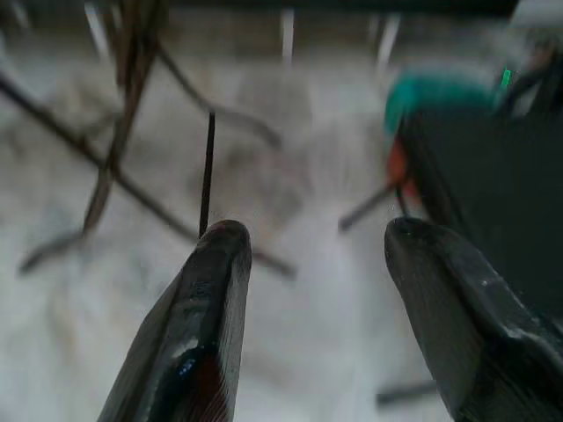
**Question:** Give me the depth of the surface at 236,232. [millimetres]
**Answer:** 88 millimetres from the camera.

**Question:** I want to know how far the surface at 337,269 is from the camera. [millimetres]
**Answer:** The camera is 864 millimetres from the surface at 337,269.

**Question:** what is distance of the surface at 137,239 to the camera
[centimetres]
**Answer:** Somewhere near 87.5 centimetres.

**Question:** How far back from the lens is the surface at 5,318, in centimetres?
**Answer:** Roughly 76.9 centimetres from the viewpoint.

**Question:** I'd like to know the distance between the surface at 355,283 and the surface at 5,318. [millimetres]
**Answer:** It comes to 784 millimetres.

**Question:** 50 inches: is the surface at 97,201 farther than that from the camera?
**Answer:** nope

